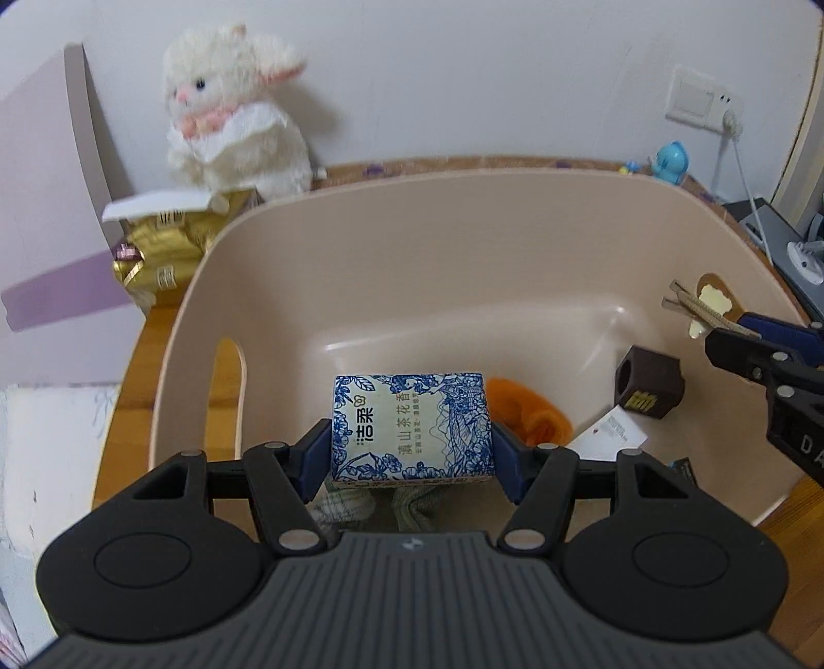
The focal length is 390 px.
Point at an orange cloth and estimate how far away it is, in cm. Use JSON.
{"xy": [521, 409], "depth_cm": 20.9}
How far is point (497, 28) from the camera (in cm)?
33.3
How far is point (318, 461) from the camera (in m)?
0.119
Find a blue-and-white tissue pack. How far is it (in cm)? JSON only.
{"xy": [399, 428], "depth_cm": 14.1}
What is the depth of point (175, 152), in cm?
29.9
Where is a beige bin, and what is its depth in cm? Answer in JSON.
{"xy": [530, 277], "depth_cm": 26.2}
